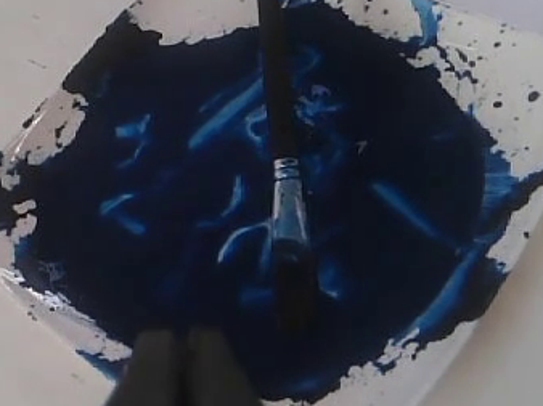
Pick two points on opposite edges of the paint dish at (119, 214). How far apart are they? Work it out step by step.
Actual size ≈ 23.6 cm
Opposite edges: (56, 91), (502, 283)
Apparent size = √((502 − 56)² + (283 − 91)²) = 486 px
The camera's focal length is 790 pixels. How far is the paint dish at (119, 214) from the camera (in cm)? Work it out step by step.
Distance from the camera = focal length × actual size / apparent size = 790 × 23.6 / 486 = 38.4 cm
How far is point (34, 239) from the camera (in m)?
0.38
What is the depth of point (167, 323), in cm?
35.2
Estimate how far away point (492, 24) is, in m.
0.37
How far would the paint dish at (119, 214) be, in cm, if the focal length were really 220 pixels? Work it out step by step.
Distance from the camera = focal length × actual size / apparent size = 220 × 23.6 / 486 = 10.7 cm
